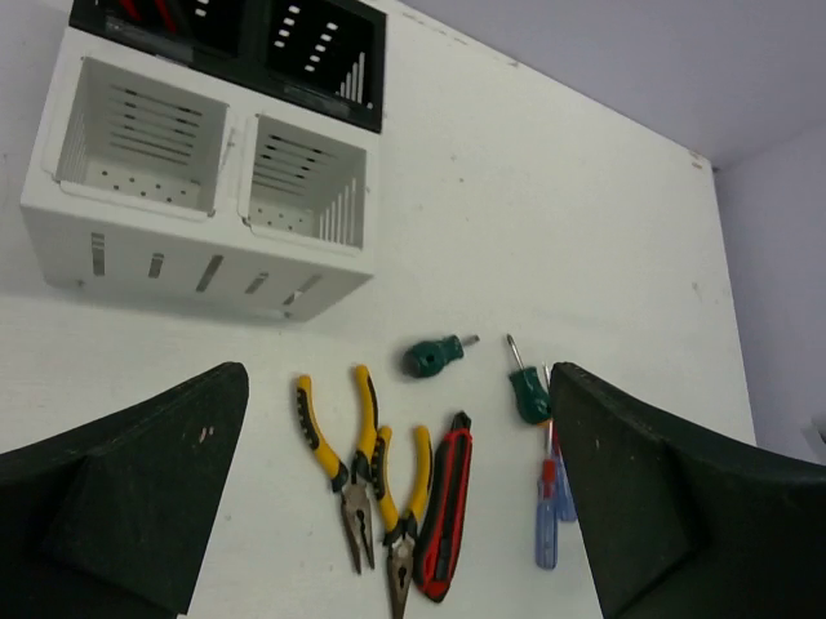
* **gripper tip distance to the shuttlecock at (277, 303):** not in view
